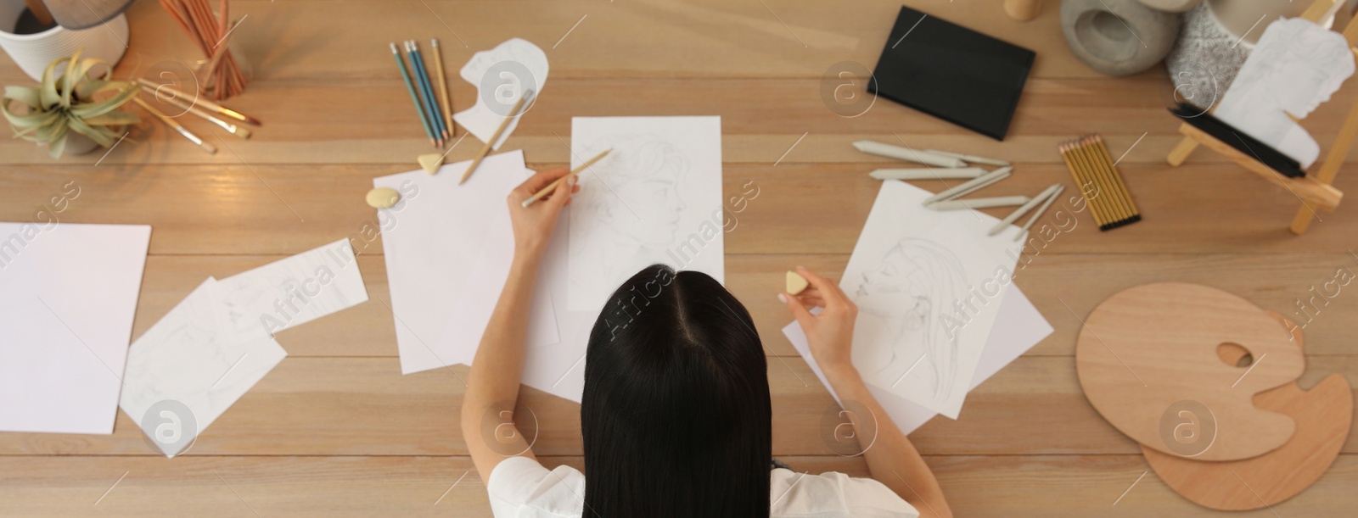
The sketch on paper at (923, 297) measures 0.22 metres across.
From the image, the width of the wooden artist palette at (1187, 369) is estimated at 0.23 metres.
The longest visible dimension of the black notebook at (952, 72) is 0.21 metres.
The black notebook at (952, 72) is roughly 0.14 metres across.
